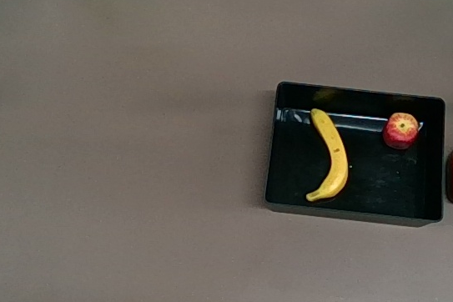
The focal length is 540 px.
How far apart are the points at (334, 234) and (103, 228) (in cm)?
45.1
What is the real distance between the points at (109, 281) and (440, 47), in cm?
84.2
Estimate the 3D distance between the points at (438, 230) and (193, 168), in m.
0.498
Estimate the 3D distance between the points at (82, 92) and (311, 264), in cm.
60.0
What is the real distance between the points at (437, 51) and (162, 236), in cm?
70.2
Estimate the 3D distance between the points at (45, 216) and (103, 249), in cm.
13.7
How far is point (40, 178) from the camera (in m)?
1.092
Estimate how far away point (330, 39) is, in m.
1.193
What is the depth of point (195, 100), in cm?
114.8
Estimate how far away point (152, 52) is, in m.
1.186
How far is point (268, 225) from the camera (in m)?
1.063
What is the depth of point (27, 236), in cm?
105.6
